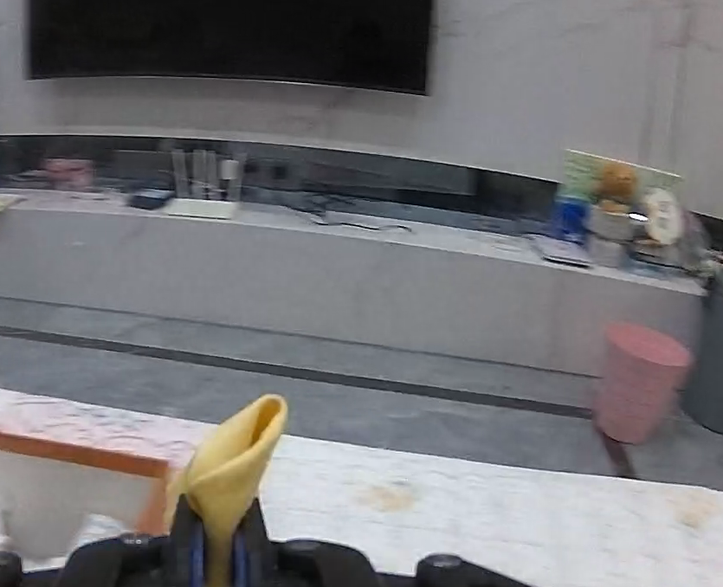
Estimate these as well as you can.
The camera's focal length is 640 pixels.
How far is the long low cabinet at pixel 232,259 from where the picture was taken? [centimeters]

About 167.8 centimeters.

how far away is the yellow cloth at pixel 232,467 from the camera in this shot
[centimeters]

11.2 centimeters, roughly.

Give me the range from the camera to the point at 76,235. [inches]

Estimated at 65.7 inches.

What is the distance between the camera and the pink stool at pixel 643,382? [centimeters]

Its depth is about 136.8 centimeters.

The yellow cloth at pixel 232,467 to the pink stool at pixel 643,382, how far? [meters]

Close to 1.431 meters.

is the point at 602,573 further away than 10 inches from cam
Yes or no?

yes

